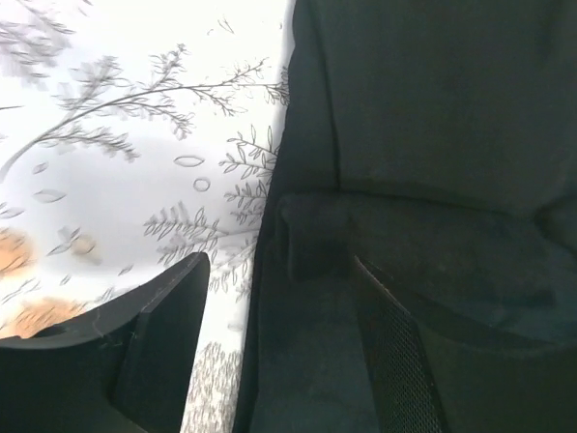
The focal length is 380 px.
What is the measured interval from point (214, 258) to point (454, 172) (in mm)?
118

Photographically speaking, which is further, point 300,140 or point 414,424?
point 300,140

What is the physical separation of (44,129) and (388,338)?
0.138 metres

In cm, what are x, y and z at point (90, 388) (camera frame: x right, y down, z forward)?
(-3.2, 2.8, 6.1)

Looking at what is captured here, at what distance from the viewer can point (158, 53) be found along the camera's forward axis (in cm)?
13.9

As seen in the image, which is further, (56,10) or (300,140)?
(300,140)

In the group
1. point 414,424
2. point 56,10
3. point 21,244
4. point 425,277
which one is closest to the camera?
point 414,424

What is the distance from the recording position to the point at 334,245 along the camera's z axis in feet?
0.557

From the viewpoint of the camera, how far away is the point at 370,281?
0.116 metres

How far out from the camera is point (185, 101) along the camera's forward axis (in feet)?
0.483

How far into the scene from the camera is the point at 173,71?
14.2 cm

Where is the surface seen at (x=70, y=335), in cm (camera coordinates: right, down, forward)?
(-4.2, 2.3, 7.0)

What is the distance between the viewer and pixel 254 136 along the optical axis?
0.159m

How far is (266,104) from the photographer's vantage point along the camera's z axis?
15.6 centimetres

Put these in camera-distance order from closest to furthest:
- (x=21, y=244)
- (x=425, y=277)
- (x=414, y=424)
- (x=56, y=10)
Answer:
(x=414, y=424), (x=56, y=10), (x=21, y=244), (x=425, y=277)

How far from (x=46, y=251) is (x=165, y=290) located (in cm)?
8.2

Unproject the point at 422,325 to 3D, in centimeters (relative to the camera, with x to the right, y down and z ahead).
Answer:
(2.8, 2.3, 8.0)

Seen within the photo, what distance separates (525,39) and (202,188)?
151 millimetres

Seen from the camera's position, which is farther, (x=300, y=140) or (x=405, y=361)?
(x=300, y=140)

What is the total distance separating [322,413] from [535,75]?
0.193 meters

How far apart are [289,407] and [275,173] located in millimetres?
125

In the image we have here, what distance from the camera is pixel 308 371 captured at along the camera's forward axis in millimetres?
193

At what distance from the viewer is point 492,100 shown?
0.167 metres
